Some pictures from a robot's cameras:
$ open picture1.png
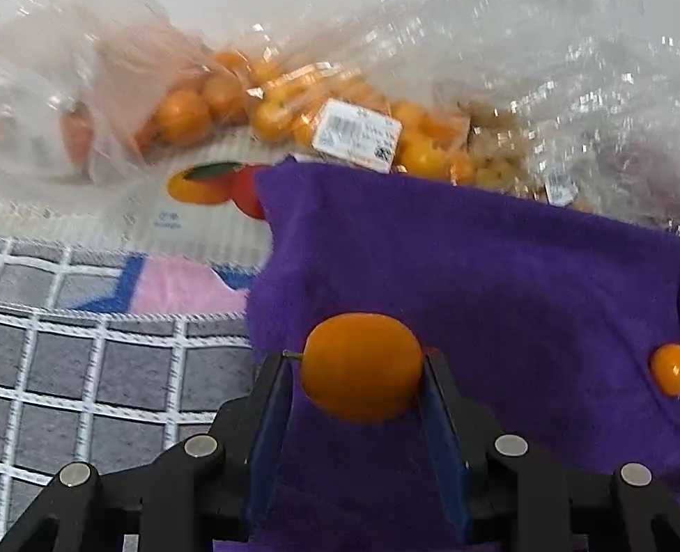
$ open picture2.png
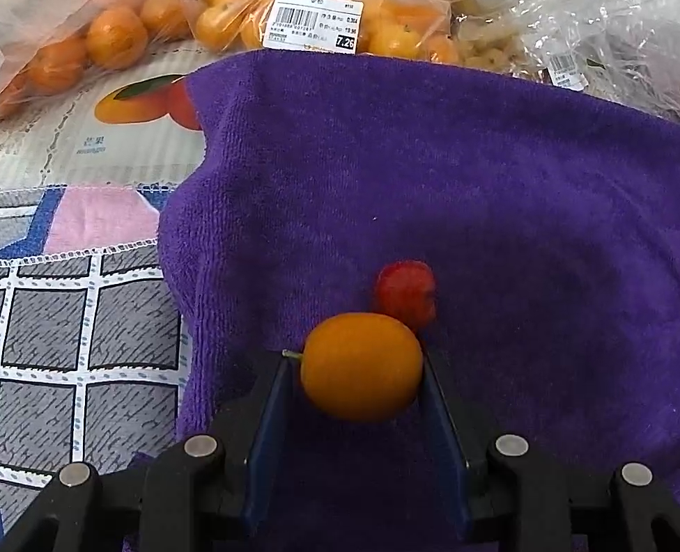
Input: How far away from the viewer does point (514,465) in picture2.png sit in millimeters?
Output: approximately 70 millimetres
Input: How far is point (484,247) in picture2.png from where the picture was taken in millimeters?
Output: approximately 175 millimetres
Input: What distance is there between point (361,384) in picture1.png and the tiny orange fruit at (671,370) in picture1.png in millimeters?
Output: approximately 240 millimetres
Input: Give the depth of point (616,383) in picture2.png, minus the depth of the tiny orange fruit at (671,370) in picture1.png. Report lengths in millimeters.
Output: -64 millimetres
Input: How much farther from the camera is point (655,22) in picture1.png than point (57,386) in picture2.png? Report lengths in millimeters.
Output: 147 millimetres
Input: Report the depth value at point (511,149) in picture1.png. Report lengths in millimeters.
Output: approximately 281 millimetres
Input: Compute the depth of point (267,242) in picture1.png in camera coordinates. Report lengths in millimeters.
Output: approximately 246 millimetres
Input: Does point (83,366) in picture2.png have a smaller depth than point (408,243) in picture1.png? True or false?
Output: true
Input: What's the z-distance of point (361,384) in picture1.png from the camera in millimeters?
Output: approximately 107 millimetres
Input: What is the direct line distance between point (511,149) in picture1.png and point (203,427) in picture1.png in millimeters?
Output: approximately 263 millimetres
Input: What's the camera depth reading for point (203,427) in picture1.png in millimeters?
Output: approximately 172 millimetres
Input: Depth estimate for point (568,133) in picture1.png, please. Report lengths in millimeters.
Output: approximately 263 millimetres
